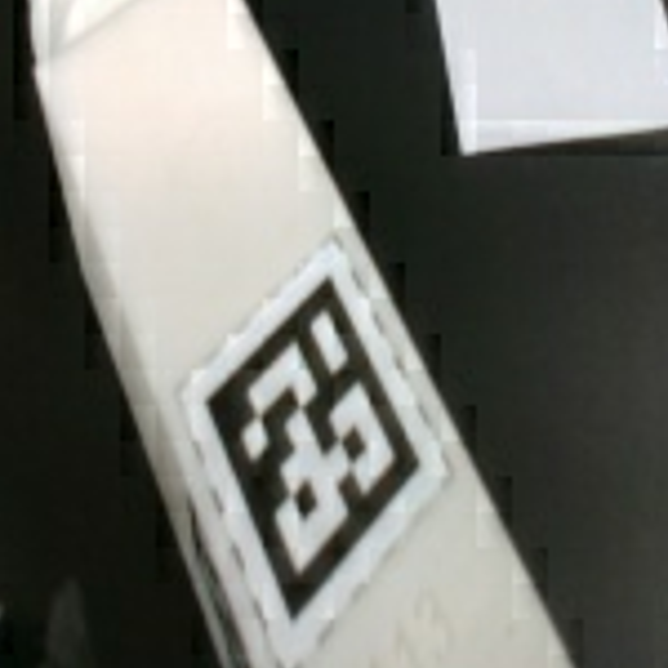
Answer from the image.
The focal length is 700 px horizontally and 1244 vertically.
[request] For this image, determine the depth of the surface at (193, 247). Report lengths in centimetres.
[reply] That's 9.5cm.
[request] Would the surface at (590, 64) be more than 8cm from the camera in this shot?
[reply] Yes.
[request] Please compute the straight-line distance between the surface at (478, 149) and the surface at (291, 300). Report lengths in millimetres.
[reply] Around 63mm, point to point.
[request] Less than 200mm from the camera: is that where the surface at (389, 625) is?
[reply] Yes.
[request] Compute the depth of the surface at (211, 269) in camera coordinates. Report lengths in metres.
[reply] Roughly 0.094m from the viewpoint.
